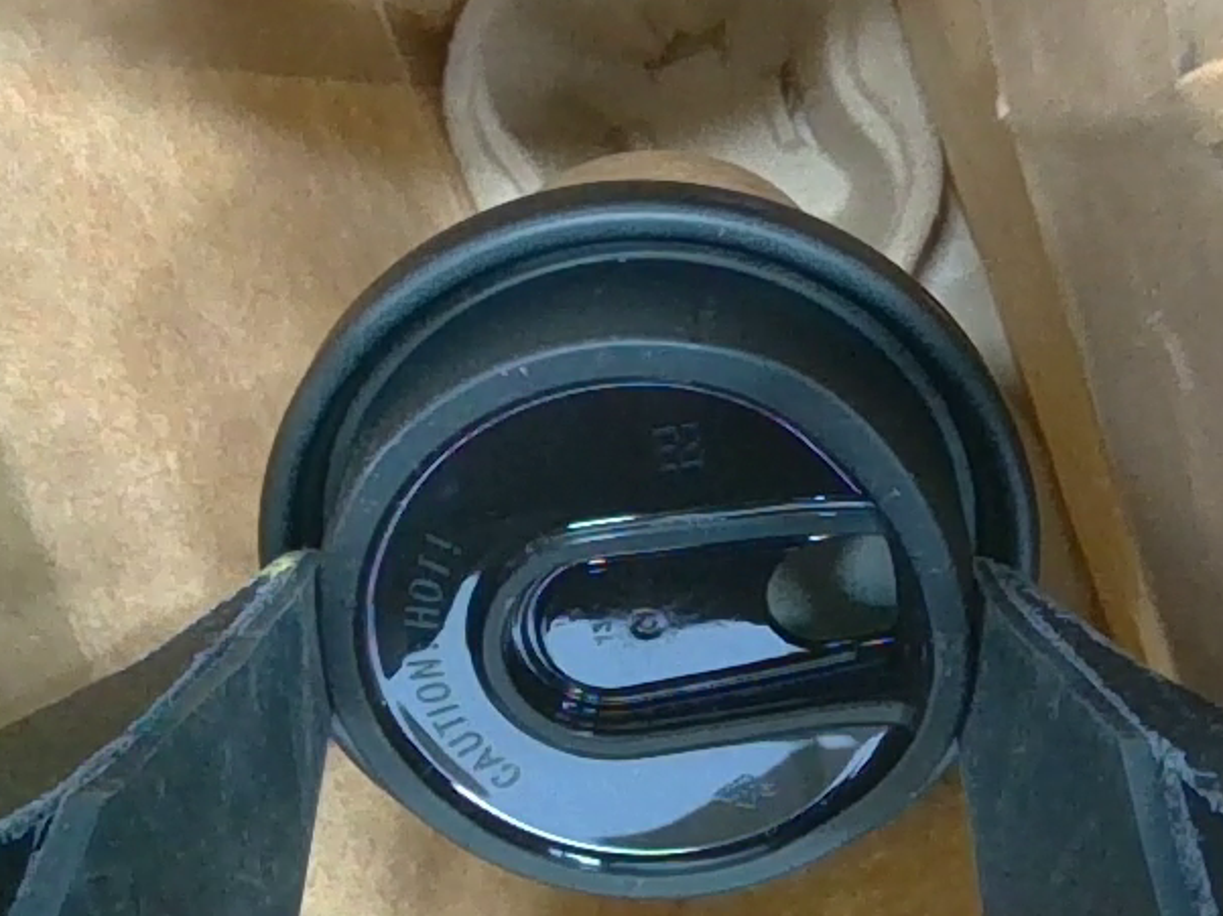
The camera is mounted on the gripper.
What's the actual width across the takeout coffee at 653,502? About 7.6 cm.
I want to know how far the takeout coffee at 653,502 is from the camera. The takeout coffee at 653,502 sits about 13.2 cm away.
